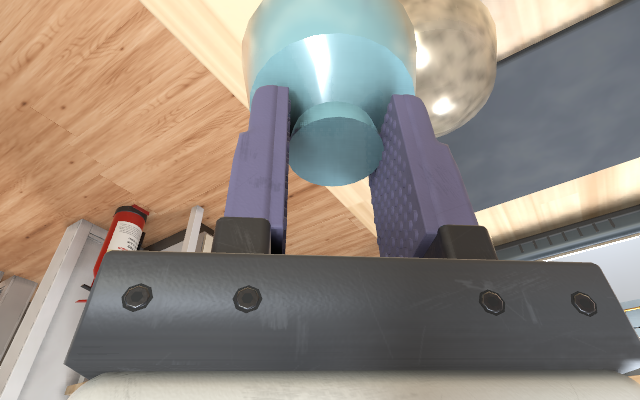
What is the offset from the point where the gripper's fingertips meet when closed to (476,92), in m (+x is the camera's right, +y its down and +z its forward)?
(0.090, -0.043, 0.097)

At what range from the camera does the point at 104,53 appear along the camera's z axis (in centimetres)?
123.5

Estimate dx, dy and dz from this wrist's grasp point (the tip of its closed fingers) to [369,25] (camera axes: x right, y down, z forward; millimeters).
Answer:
(11, -33, -12)

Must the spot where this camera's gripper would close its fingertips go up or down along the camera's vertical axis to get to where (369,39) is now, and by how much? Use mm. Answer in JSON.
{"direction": "up", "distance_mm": 27}

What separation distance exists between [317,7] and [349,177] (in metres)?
0.06

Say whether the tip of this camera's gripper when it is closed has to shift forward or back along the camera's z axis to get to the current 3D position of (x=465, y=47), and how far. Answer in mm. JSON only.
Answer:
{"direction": "forward", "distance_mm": 81}

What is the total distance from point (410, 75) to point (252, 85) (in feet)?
0.18

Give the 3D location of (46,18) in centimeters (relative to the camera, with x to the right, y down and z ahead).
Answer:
(-83.8, -55.6, 114.2)

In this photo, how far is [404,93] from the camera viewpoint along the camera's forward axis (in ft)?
0.42

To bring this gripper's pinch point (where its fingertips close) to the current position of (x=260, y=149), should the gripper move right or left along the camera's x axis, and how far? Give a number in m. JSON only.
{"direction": "left", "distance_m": 0.020}

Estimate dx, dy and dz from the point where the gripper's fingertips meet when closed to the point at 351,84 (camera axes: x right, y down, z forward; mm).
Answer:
(5, -14, -12)

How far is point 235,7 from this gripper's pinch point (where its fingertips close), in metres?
0.20

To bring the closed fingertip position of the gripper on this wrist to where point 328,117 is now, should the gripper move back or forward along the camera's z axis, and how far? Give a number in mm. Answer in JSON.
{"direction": "back", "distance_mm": 19}

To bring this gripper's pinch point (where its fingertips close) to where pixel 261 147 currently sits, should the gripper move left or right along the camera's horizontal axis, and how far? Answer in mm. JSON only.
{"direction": "left", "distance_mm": 19}

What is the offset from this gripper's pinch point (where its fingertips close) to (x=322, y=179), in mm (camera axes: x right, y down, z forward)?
(-4, 15, 3)

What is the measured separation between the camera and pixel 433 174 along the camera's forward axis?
3.70 inches

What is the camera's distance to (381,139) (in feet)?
0.39

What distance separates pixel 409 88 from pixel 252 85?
5.4cm

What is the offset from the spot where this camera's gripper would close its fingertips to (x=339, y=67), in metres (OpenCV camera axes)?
(0.001, -0.019, -0.014)

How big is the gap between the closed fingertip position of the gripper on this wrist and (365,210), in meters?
0.35
